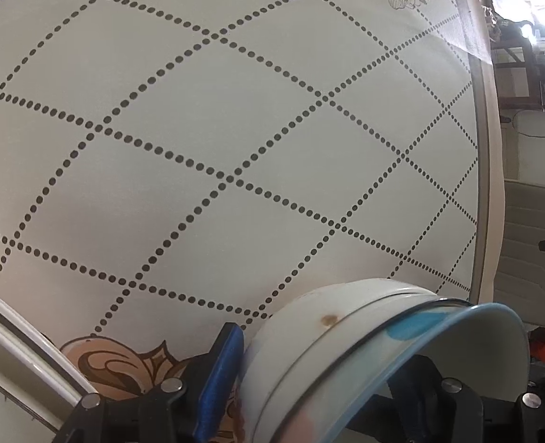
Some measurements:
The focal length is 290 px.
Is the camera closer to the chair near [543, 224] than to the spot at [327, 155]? no
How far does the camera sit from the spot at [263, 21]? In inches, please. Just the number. 4.5
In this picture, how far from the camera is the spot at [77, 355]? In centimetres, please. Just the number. 10.4
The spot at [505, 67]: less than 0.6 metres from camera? no
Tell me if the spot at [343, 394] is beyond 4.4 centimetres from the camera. yes
